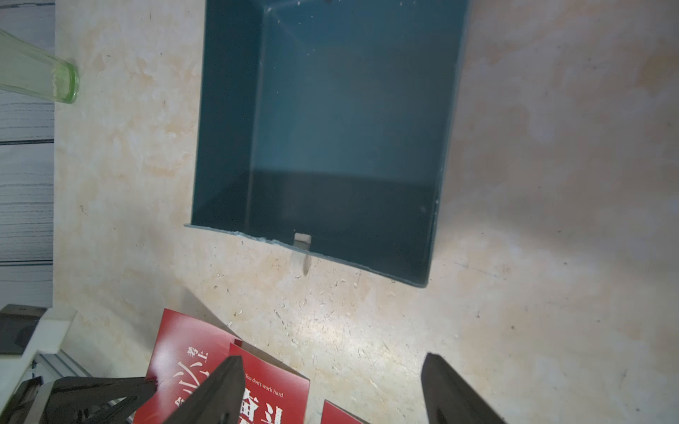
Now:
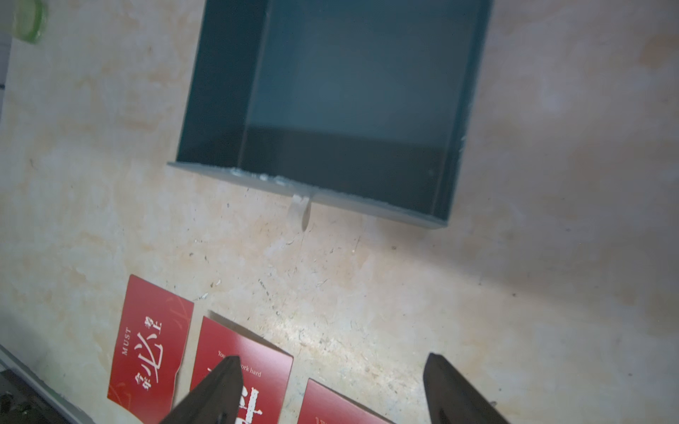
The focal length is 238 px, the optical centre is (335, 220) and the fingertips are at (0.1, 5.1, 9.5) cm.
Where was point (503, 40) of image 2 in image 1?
[489, 70]
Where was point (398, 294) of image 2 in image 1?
[400, 325]
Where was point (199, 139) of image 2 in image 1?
[211, 193]
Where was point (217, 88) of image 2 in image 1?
[221, 145]
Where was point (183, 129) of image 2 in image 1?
[195, 191]
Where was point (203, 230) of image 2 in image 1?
[223, 265]
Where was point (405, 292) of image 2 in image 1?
[406, 323]
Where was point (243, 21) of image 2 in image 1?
[239, 78]
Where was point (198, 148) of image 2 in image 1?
[211, 202]
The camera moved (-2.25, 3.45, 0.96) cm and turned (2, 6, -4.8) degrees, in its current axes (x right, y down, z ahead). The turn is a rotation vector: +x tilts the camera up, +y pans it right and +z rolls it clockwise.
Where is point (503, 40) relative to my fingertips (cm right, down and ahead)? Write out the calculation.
Same point in image 1: (489, 70)
Lens distortion: small
With the camera's turn undone = (489, 70) rotated by (-2, -6, 4.8) degrees = (464, 101)
Disparity in y = 101 - 40 = 61 px
Pixels from centre = 101 - 220 = -119 px
Depth = (focal length × move down - pixels from centre × move ahead) / disparity = (238 × 3.45 - (-119) × 0.96) / 61 = (821.1 - (-114.24)) / 61 = 935.34 / 61 = 15.3 cm
Right of the camera ≈ 10.9 cm
Down from the camera ≈ -10.8 cm
Offset = (right, down, depth) - fingertips = (10.9, -10.8, 15.3) - (0.1, 5.1, 9.5) = (10.8, -15.9, 5.8) cm
Between the fingers? no
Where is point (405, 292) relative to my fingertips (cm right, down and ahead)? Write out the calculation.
Same point in image 1: (406, 323)
Lens distortion: small
With the camera's turn undone = (406, 323) rotated by (-2, -6, 4.8) degrees = (371, 335)
Disparity in y = 335 - 292 = 43 px
Pixels from centre = 335 - 220 = 115 px
Depth = (focal length × move down - pixels from centre × move ahead) / disparity = (238 × 3.45 - 115 × 0.96) / 43 = (821.1 - 110.4) / 43 = 710.7 / 43 = 16.5 cm
Right of the camera ≈ 4.8 cm
Down from the camera ≈ 4.6 cm
Offset = (right, down, depth) - fingertips = (4.8, 4.6, 16.5) - (0.1, 5.1, 9.5) = (4.7, -0.5, 7.0) cm
Between the fingers? no
